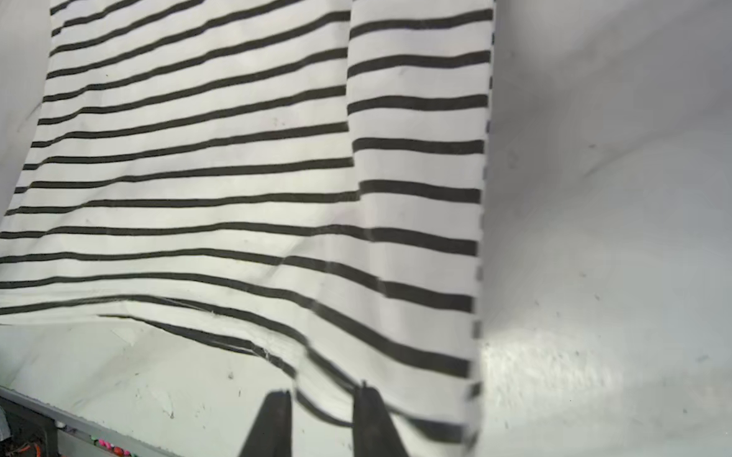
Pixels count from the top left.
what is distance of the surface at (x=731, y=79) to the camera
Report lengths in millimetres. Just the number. 158
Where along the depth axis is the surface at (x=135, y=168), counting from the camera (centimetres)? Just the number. 29.6
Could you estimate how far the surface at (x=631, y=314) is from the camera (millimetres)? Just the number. 184
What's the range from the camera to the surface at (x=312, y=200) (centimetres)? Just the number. 23.6
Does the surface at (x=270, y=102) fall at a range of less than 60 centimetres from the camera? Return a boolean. True
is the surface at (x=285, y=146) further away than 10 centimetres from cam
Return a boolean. True
